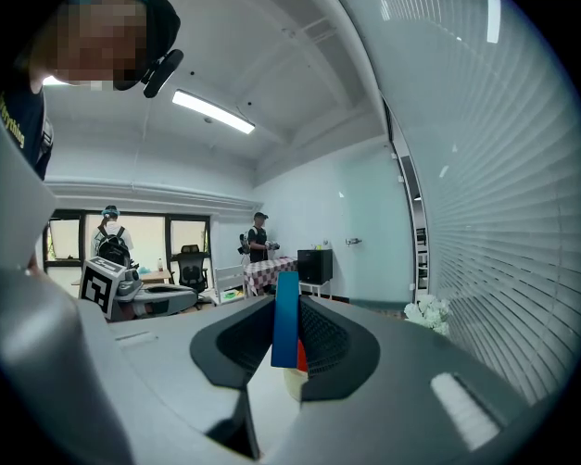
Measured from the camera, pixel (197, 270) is 2.3 m away.
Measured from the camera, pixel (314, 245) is 2.3 m away.
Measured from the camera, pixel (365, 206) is 1.8 m away.
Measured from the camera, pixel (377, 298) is 1.7 m away.
